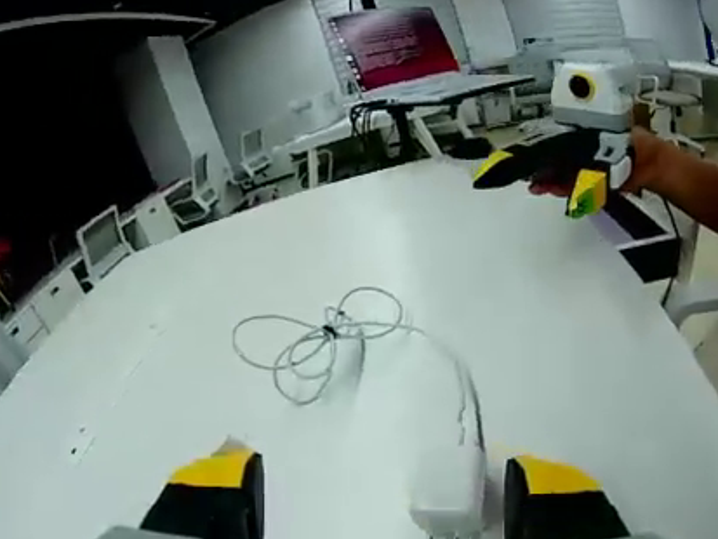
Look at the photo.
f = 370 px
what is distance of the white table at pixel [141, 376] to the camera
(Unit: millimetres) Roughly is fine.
394
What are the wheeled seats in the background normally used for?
Sitting at a desk
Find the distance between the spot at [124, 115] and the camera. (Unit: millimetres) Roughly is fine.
3529
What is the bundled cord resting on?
A white table
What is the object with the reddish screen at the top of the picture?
It is an open laptop.
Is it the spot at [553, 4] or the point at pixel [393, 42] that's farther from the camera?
spot at [553, 4]
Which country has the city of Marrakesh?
Morocco
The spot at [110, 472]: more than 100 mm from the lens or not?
yes
